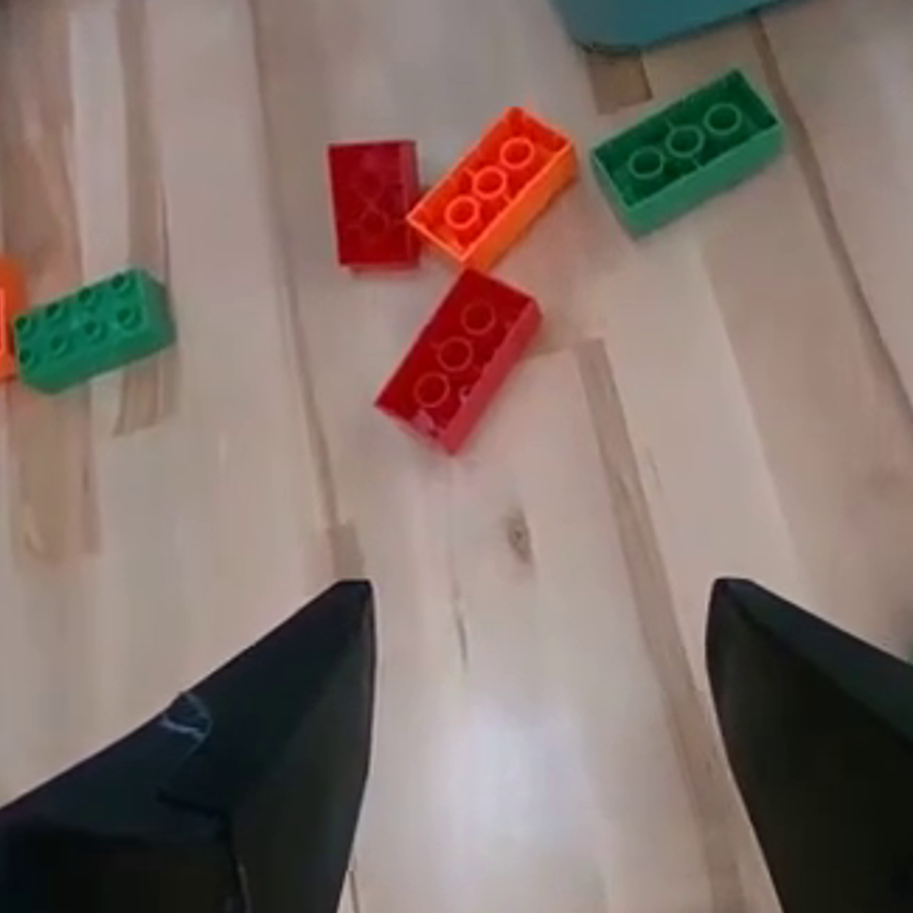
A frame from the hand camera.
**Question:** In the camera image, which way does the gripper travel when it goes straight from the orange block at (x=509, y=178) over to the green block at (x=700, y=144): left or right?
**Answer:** right

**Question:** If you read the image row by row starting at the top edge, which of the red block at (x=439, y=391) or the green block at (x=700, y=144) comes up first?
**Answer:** the green block

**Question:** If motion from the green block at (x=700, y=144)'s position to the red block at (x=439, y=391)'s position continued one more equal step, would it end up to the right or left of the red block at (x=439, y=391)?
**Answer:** left

